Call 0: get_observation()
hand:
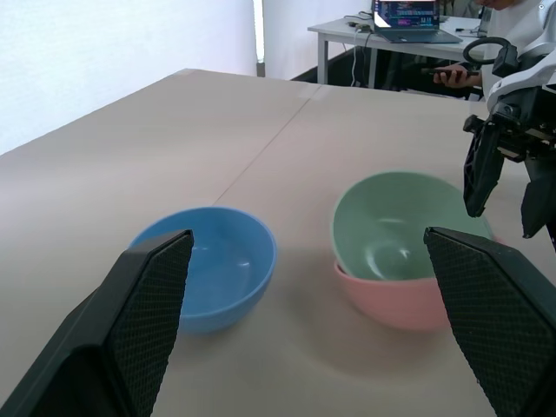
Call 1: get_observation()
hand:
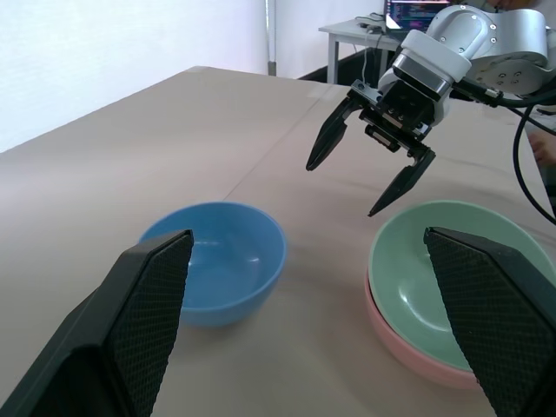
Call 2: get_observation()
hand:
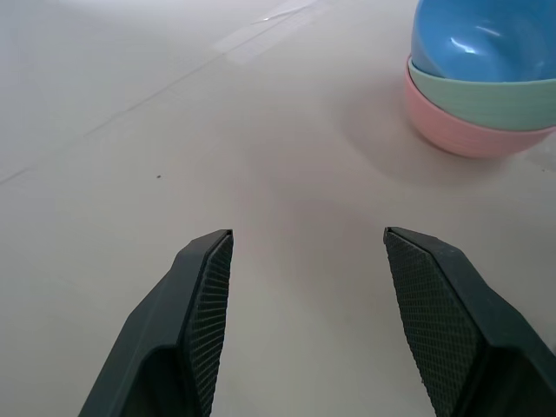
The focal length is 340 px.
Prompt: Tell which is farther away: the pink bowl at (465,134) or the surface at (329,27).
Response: The surface at (329,27).

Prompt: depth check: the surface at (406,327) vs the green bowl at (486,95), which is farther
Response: The green bowl at (486,95).

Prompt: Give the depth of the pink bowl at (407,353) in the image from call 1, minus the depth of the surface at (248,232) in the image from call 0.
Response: -10.3 centimeters.

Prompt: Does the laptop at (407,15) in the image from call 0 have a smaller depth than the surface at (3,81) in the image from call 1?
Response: No.

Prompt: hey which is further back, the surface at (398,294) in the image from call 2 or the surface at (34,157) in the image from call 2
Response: The surface at (34,157) in the image from call 2.

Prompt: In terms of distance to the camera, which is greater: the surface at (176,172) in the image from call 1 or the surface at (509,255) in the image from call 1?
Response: The surface at (176,172) in the image from call 1.

